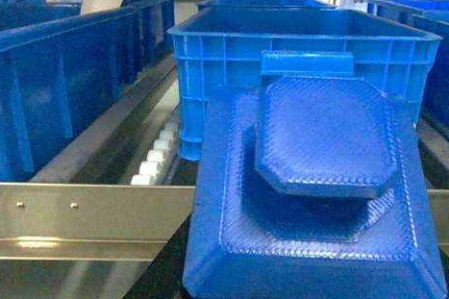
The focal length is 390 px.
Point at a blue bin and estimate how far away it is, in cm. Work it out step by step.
Pixel: (221, 44)
Edges: (180, 85), (433, 61)
Apparent size = √((433 − 180)² + (85 − 61)²) = 254 px
Actual size ≈ 29.3 cm
Distance from the camera = focal length × actual size / apparent size = 390 × 29.3 / 254 = 45.0 cm
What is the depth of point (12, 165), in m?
0.417
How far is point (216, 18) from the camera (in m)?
0.807
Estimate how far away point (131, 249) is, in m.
0.426
